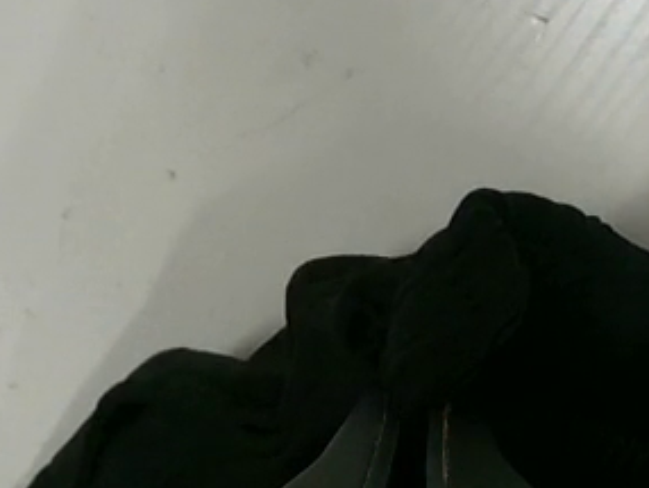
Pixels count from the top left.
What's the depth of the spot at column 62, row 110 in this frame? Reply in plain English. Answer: I'd estimate 11.7 inches.
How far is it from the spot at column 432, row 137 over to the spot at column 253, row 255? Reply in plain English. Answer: Roughly 2.8 inches in a straight line.
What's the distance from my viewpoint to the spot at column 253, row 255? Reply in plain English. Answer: Estimated at 10.8 inches.
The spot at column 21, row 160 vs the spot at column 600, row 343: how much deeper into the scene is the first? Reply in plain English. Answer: 4.9 inches, approximately.
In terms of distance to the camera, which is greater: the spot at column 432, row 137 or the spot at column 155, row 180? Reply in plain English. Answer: That would be the spot at column 155, row 180.
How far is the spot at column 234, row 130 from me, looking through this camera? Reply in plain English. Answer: Approximately 10.5 inches.
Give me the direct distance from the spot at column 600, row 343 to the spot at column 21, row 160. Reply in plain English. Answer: Looks like 8.1 inches.
